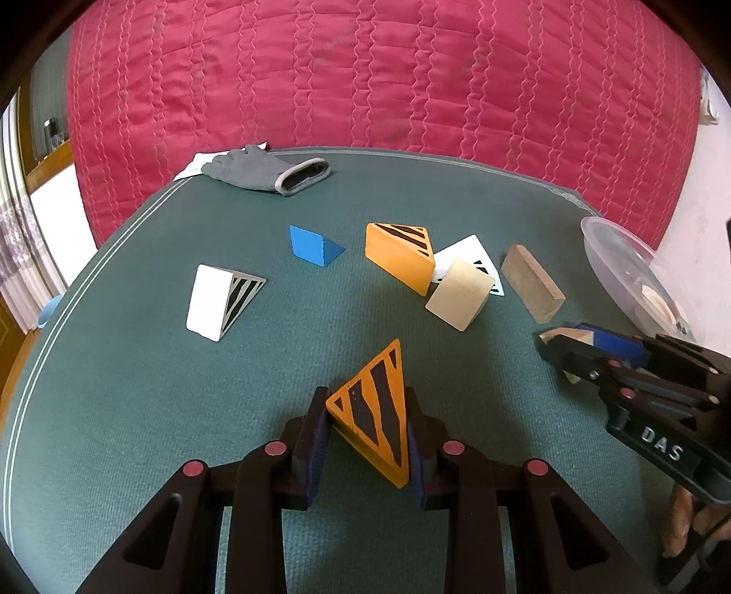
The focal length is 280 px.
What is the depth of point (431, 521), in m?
0.094
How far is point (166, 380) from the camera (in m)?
0.125
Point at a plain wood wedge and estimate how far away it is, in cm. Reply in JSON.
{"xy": [459, 293], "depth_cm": 16.4}
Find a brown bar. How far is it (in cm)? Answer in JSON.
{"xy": [532, 283], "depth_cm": 17.1}
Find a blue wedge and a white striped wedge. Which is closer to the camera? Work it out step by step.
Blue wedge: pixel (315, 247), depth ~ 18.3 cm
White striped wedge: pixel (219, 302), depth ~ 14.3 cm
Compare the depths: 14.3 < 18.3
Answer: white striped wedge
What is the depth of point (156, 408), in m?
0.114
